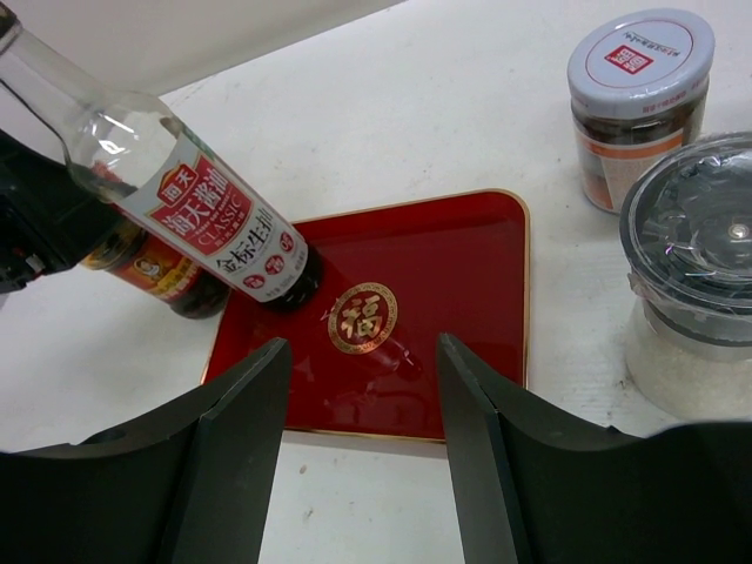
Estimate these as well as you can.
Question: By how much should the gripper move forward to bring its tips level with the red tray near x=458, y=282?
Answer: 12.0 cm

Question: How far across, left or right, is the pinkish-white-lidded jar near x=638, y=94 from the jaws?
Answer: 12.3 cm to the right

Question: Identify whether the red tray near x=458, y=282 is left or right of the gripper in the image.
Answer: Right

